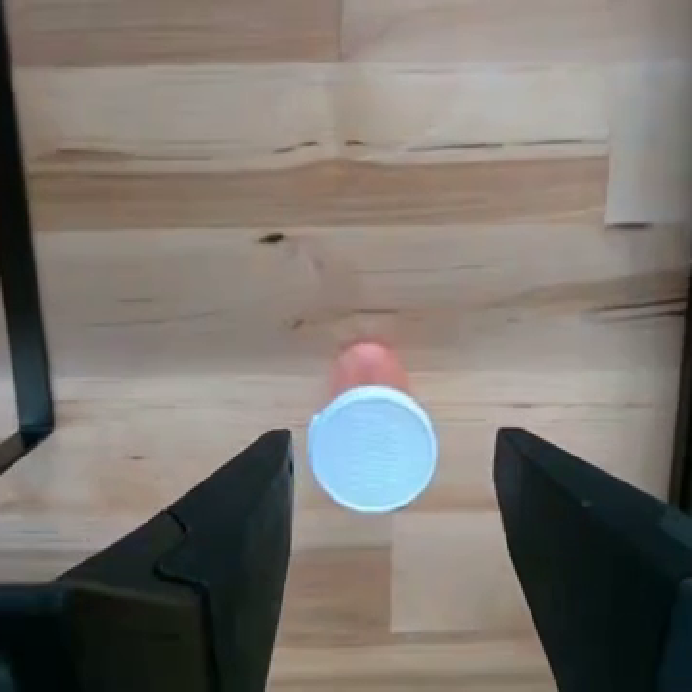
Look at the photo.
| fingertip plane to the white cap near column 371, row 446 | 0.5 inches |
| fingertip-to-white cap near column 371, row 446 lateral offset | 0.2 inches to the left |
